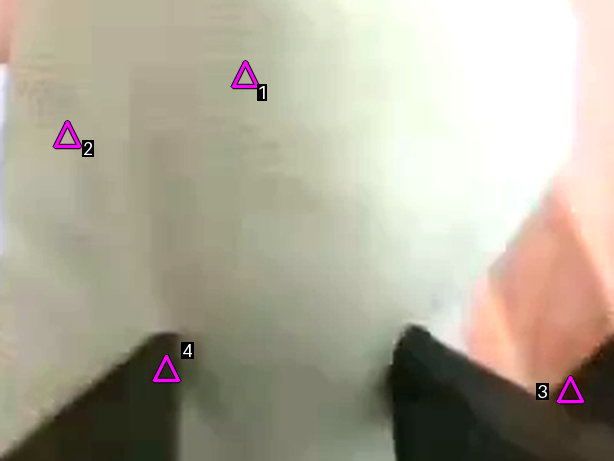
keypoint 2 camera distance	13.7 cm
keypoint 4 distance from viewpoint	9.0 cm
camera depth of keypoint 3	26.6 cm
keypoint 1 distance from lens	12.2 cm
